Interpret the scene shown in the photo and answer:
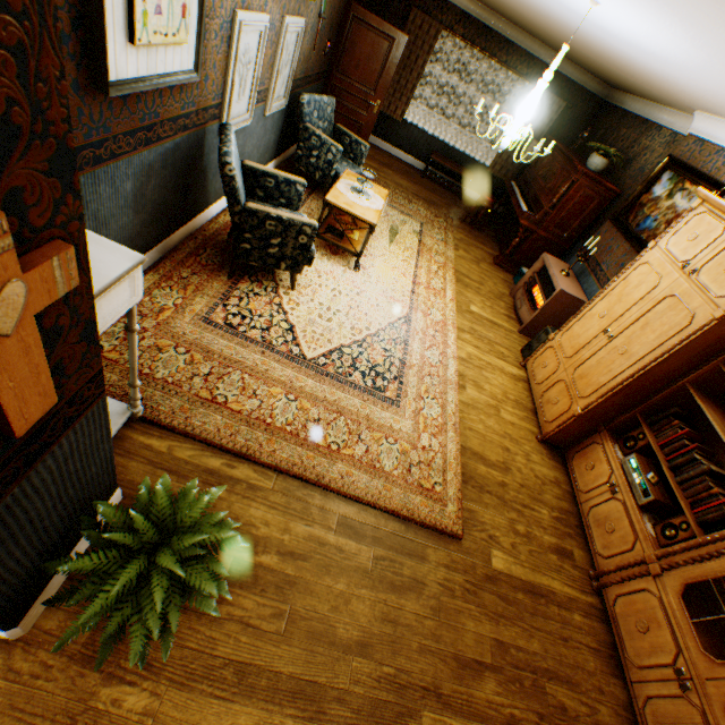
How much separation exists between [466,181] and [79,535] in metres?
10.3

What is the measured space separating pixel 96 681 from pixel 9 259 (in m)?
2.02

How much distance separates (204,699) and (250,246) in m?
3.22

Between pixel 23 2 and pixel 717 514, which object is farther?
pixel 717 514

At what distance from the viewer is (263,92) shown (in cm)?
432

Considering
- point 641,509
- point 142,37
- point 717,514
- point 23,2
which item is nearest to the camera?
point 23,2

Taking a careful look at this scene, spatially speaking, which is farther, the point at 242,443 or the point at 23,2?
the point at 242,443

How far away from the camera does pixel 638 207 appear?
5.11m

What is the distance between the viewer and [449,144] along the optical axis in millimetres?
9172

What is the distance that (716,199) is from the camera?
3254 mm

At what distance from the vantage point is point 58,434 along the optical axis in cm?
125

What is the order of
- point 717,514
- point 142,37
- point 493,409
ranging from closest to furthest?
point 142,37 → point 717,514 → point 493,409

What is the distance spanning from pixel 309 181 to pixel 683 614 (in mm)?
6837

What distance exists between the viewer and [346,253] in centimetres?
512

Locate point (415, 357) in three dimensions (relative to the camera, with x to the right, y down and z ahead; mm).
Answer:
(610, -59, 4195)

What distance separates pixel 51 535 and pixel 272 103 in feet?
16.5

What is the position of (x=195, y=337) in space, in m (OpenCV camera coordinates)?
(-1.44, -0.22, 3.13)

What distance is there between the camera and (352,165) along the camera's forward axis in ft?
19.4

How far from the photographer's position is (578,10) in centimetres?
352

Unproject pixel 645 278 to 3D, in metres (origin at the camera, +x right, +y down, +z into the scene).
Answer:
(2.90, -0.87, 3.72)

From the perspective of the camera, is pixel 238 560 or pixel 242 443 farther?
pixel 242 443

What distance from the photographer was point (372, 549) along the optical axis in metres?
2.60

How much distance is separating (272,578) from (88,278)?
1991 millimetres
